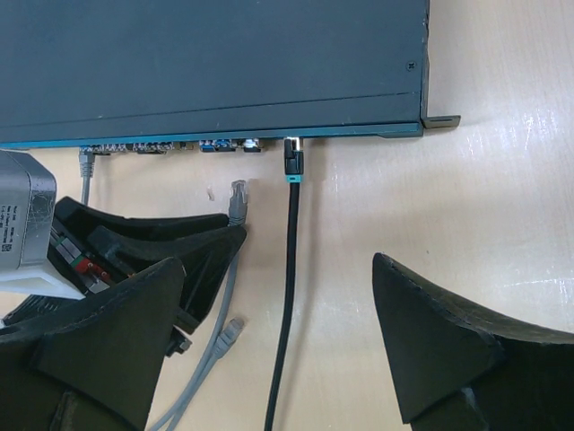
[INFO] the point at [174, 235] vs the point at [397, 65] farther: The point at [174, 235]
[INFO] the point at [33, 107] range from camera: 0.328 meters
[INFO] the point at [318, 164] distance from lens: 0.263 meters
[INFO] closest to lens, the point at [145, 22] or the point at [404, 391]: The point at [404, 391]
